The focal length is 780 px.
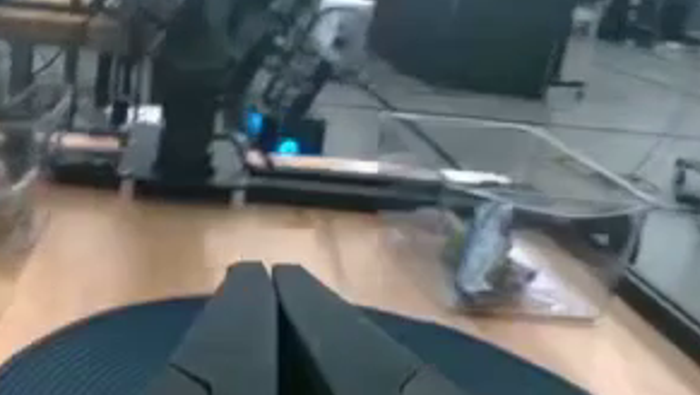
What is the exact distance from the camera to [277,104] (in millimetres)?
608

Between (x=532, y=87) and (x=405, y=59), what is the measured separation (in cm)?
87.9

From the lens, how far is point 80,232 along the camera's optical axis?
24.55 inches

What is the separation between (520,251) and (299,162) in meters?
0.33

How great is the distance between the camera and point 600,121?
17.709 feet

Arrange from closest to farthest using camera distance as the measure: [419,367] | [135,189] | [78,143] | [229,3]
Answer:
[419,367]
[229,3]
[135,189]
[78,143]

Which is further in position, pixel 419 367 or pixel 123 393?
pixel 123 393

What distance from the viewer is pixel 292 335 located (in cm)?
8.4

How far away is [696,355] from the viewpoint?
594 millimetres

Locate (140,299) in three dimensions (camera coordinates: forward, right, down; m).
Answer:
(0.534, -0.149, 0.072)

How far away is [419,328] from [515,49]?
4.98 metres

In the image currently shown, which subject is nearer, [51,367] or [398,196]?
[51,367]

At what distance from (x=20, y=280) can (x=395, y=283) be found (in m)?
0.29

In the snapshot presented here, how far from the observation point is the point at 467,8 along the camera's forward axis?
5.18m

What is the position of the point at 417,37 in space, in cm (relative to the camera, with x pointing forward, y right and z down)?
(518.6, 40.8, -104.5)

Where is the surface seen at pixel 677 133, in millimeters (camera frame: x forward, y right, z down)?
(5353, 2023, -411)

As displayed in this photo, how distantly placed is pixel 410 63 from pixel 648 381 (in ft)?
15.70

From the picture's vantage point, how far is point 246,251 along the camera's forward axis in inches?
25.44

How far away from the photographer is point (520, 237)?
23.22 inches

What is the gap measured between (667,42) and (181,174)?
5.33 meters

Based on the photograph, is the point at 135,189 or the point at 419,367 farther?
the point at 135,189

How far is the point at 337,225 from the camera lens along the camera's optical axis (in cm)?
74.6

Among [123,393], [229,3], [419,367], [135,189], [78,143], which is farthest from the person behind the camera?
[78,143]
